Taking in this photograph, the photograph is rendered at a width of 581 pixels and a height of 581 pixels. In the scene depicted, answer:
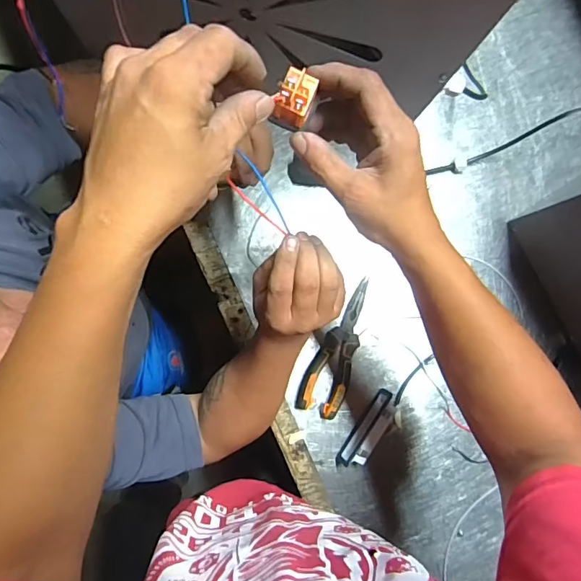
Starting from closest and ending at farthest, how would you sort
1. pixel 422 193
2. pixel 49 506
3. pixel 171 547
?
pixel 49 506 < pixel 422 193 < pixel 171 547

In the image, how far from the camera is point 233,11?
0.472m

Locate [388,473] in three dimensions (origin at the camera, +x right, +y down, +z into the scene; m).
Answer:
(0.148, 0.278, 0.666)

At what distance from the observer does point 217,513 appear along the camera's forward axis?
0.548m

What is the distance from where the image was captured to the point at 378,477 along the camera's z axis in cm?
66.3

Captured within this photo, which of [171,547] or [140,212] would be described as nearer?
[140,212]

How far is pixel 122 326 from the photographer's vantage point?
289mm

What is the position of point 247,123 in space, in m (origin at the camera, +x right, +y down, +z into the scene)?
(-0.026, -0.104, 0.313)

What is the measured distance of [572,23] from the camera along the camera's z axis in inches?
28.50

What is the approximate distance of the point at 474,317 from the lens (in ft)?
1.204

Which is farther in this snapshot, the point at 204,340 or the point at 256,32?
the point at 204,340

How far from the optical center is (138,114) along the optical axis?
0.265m

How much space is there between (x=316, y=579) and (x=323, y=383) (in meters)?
0.310

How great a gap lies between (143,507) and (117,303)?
1252mm

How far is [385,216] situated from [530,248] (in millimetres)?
437

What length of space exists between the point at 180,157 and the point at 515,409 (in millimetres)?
314

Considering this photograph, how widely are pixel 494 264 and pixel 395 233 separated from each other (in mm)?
417

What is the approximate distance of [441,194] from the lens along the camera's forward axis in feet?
2.333

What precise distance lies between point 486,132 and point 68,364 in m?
0.659

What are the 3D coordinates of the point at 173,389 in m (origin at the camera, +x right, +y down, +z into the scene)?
(-0.254, 0.220, 1.010)

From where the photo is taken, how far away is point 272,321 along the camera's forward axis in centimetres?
42.5

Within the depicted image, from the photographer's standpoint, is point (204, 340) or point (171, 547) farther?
point (204, 340)

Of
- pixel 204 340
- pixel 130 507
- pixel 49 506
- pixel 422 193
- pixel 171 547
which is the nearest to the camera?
pixel 49 506
